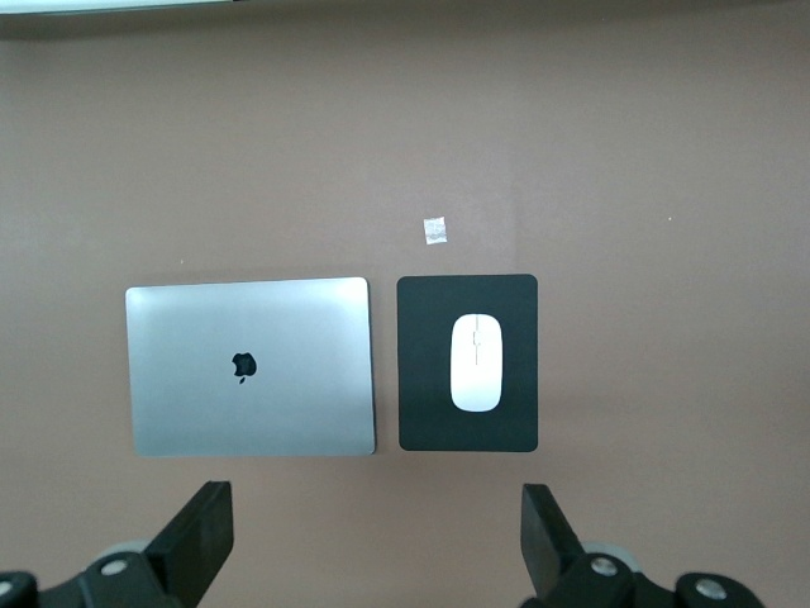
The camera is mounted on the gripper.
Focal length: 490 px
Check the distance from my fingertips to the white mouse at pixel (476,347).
About 41.9 centimetres.
